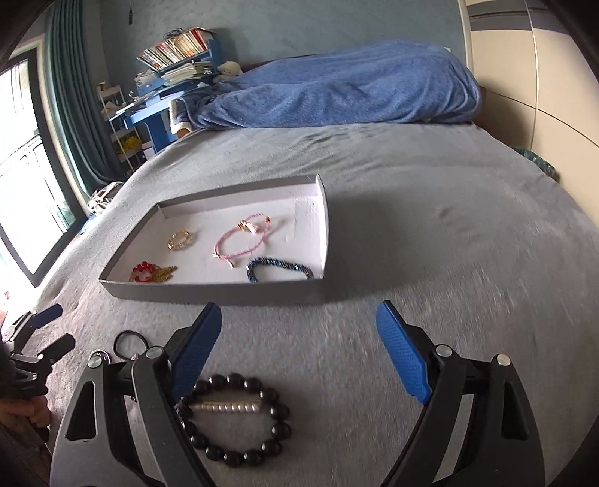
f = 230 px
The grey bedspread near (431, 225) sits 26 centimeters from the camera.
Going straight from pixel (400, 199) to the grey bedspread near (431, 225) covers 7 centimeters.
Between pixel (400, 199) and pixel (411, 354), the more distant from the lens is pixel (400, 199).
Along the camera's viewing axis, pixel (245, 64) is 129 centimeters out.
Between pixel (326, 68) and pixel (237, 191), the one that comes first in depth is pixel (237, 191).
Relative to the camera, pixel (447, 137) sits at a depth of 54 centimeters.
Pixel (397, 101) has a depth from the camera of 67 centimeters.
